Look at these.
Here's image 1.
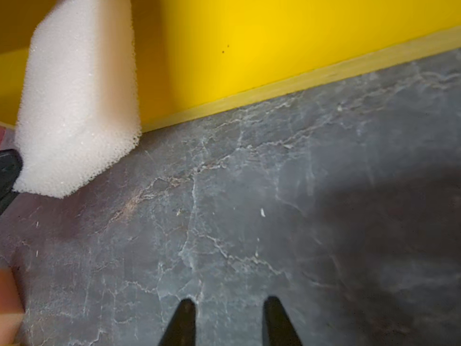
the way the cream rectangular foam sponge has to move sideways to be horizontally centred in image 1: right.
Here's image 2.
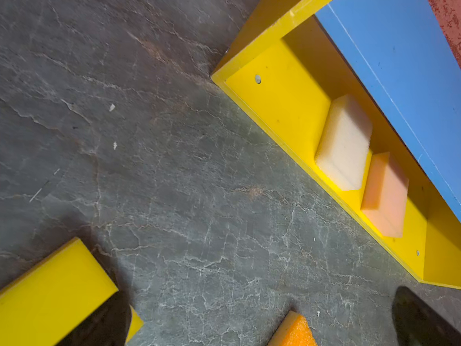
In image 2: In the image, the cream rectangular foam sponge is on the right.
